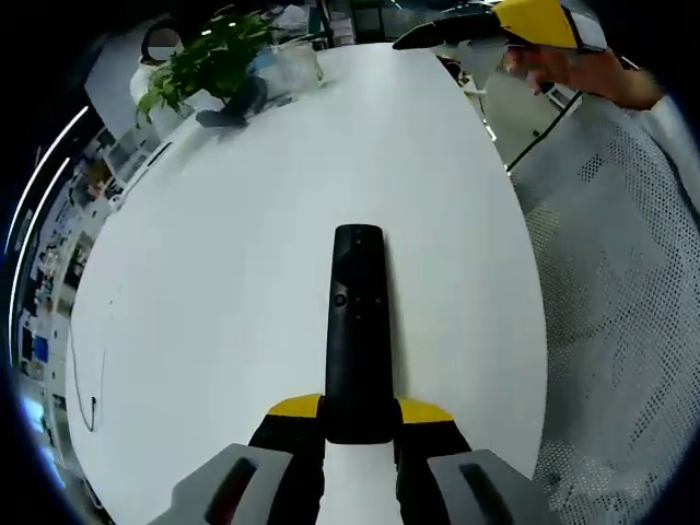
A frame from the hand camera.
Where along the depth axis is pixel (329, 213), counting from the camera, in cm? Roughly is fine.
21 cm

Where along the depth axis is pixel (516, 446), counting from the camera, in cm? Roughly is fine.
10 cm

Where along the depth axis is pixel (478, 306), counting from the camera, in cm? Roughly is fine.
15 cm

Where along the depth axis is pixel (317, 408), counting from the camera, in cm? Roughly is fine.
9 cm

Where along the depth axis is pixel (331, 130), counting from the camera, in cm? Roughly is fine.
28 cm

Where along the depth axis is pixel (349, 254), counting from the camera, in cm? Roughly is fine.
15 cm

